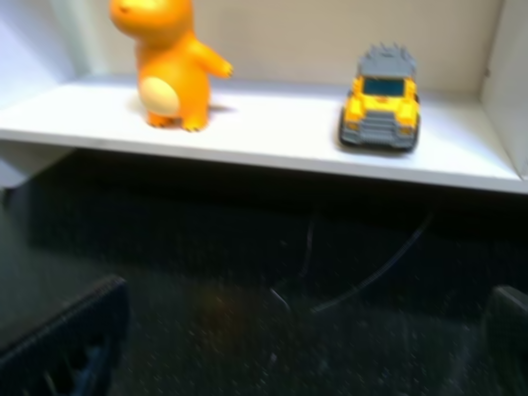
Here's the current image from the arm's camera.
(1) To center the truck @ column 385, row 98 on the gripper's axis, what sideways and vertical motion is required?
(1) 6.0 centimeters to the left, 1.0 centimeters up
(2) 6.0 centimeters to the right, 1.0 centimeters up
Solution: (2) 6.0 centimeters to the right, 1.0 centimeters up
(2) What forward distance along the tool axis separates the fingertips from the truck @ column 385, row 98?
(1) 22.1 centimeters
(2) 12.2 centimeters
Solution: (1) 22.1 centimeters
